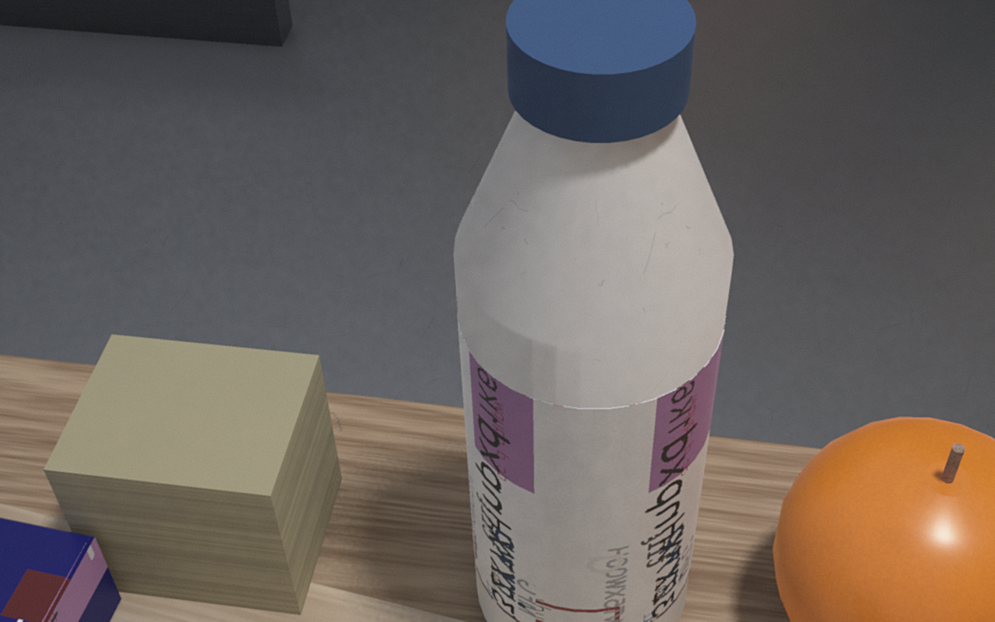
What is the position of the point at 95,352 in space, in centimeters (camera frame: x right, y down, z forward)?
(-45.7, 4.7, 146.5)

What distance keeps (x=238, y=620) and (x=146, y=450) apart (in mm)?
52

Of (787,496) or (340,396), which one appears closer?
(787,496)

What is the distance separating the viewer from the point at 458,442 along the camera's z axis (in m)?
0.353

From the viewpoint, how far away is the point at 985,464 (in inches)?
10.60

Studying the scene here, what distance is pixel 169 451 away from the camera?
0.288 m

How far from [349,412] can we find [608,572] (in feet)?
0.376

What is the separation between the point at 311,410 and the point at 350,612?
0.168 feet

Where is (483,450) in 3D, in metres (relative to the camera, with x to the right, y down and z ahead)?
(-0.003, 0.028, 0.259)

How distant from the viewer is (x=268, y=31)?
186.6 cm

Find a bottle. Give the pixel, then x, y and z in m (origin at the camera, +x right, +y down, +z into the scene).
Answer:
[591, 319], at (0.016, 0.002, 0.219)

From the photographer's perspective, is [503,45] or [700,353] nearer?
[700,353]

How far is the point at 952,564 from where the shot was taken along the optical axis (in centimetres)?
25.6

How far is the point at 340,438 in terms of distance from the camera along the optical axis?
13.97 inches

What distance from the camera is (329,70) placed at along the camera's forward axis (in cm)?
184.1

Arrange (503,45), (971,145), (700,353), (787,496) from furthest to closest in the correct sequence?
(503,45) → (971,145) → (787,496) → (700,353)

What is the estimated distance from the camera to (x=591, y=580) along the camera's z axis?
27.2 centimetres

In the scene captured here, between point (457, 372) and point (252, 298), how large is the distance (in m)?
0.274
